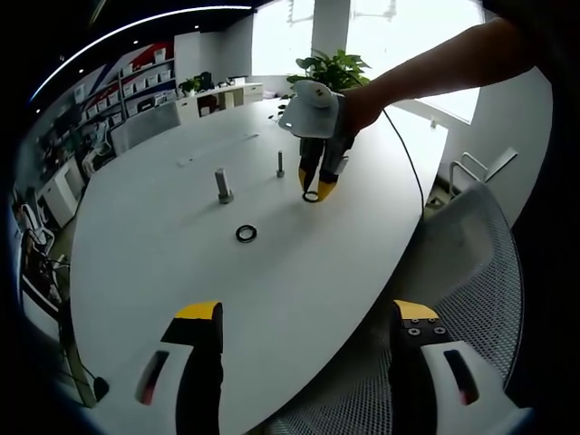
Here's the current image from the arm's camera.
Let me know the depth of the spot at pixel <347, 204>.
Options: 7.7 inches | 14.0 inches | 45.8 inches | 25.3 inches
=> 14.0 inches
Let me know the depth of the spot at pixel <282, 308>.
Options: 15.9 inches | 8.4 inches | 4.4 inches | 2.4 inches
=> 8.4 inches
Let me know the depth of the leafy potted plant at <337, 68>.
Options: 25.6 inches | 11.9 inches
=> 25.6 inches
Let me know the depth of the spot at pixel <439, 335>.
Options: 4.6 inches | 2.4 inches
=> 2.4 inches
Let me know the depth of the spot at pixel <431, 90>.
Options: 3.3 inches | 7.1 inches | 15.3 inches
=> 7.1 inches
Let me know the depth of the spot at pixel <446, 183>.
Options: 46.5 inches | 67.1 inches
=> 46.5 inches
